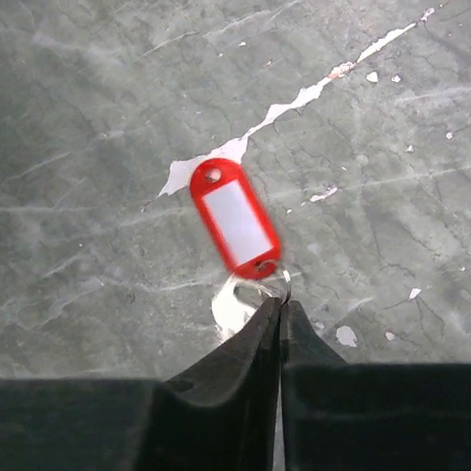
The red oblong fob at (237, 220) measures two centimetres across.
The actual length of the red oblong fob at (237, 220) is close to five centimetres.
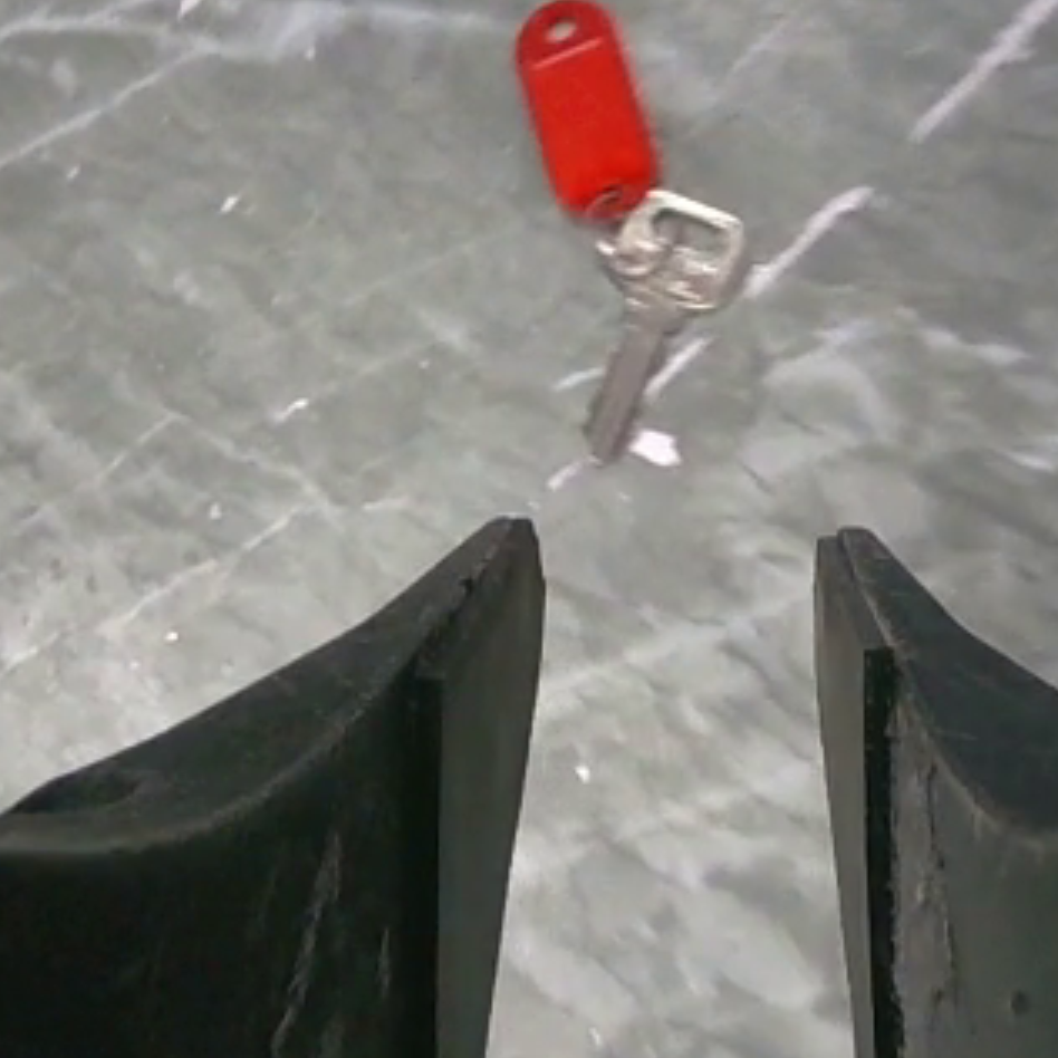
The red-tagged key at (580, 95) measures two centimetres across.
